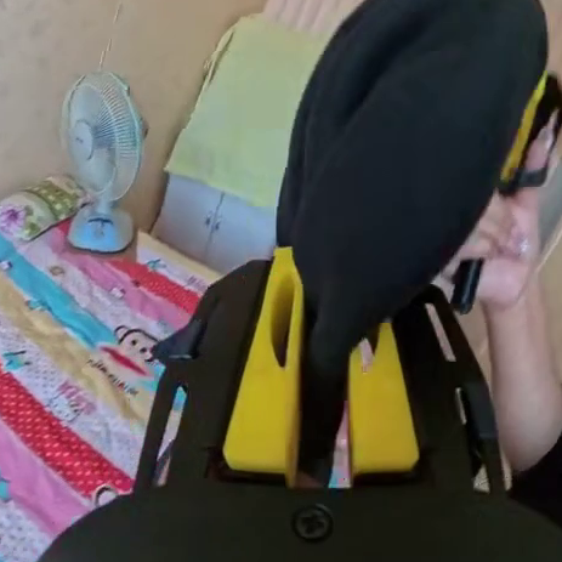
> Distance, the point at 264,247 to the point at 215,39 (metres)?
~1.572m.
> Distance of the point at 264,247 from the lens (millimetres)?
~2536mm.
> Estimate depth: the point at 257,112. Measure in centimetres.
~223.4cm.
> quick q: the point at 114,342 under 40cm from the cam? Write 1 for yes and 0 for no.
0
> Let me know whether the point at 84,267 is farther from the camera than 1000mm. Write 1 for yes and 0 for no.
1
